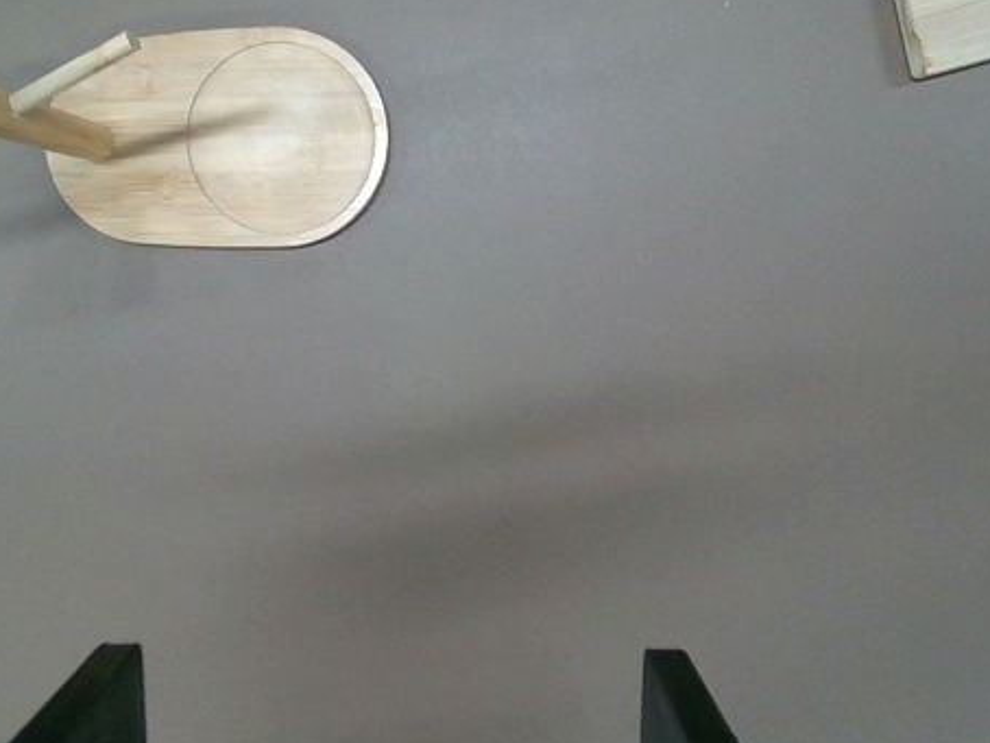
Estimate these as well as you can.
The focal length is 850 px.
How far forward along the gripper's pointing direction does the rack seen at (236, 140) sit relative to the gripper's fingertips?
37.8 centimetres
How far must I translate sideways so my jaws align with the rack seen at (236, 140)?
Left 12.3 centimetres
